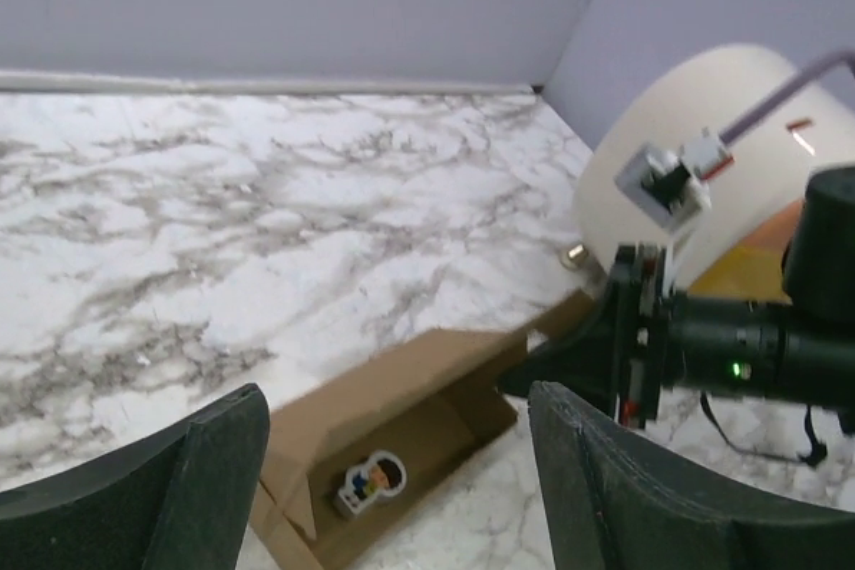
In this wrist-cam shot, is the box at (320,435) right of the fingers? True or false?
False
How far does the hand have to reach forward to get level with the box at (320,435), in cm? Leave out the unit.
5.7
